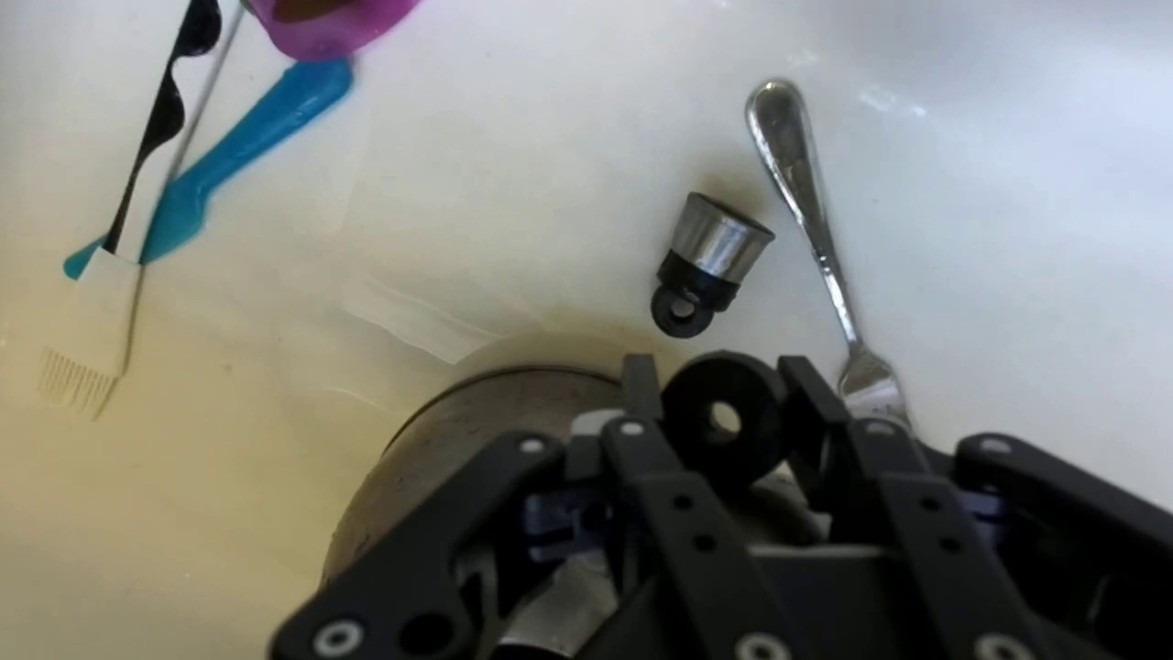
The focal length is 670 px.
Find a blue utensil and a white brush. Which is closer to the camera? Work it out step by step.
Blue utensil: pixel (315, 83), depth ≈ 29.7 cm
White brush: pixel (87, 346), depth ≈ 33.0 cm
Compare the depths: 29.7 < 33.0
Closer: blue utensil
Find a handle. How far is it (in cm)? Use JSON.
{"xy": [775, 108], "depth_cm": 29.6}
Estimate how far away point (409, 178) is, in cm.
31.1
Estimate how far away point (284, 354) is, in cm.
33.5
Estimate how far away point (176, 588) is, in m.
0.36
